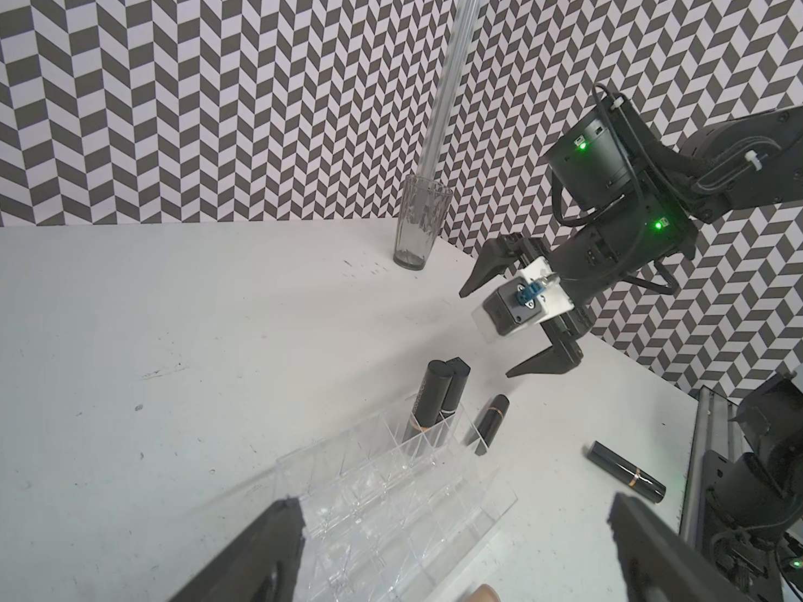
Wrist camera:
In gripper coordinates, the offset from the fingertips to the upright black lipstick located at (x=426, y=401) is 1.0 centimeters left, 12.8 centimeters down and 17.9 centimeters forward.
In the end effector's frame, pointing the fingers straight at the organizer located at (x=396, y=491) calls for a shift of 3.4 centimeters left and 17.4 centimeters down.
